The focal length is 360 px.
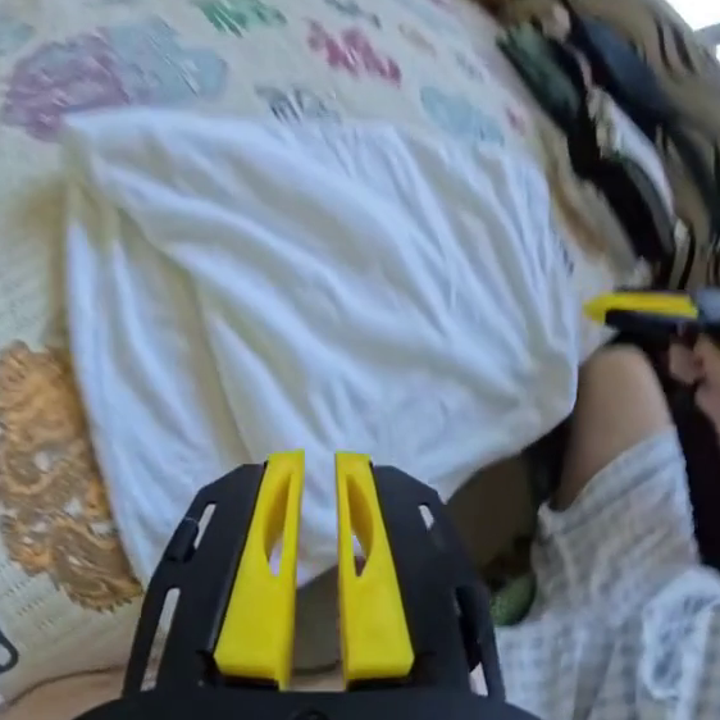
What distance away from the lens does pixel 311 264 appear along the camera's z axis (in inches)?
11.01

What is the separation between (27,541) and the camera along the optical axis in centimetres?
13.7

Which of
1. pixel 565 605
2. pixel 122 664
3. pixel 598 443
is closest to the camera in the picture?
pixel 122 664

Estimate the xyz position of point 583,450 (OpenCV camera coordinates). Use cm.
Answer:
(35.5, 12.2, 49.6)

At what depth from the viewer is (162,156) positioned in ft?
0.782

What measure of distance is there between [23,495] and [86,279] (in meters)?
0.143

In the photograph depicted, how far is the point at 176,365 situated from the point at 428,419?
0.205 m

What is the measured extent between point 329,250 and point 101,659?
0.353 m

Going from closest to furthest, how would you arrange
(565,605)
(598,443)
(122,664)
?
1. (122,664)
2. (565,605)
3. (598,443)

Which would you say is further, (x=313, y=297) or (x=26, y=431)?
(x=313, y=297)

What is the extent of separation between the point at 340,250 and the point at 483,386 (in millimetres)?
186

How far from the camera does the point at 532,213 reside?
1.621 ft

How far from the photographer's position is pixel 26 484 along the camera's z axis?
0.147 metres

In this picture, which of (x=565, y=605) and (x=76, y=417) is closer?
(x=76, y=417)

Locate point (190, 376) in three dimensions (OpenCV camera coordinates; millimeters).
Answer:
(-108, 7, 215)

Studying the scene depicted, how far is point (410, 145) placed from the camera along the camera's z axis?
381mm

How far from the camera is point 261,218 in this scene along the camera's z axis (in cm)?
26.8

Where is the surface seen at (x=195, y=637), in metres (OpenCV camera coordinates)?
(-0.032, 0.052, 0.050)

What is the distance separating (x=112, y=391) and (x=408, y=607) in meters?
0.208

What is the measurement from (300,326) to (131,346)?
118 millimetres

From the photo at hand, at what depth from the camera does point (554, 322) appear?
449 mm

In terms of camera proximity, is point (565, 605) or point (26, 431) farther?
point (565, 605)

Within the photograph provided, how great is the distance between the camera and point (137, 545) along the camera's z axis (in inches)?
6.65
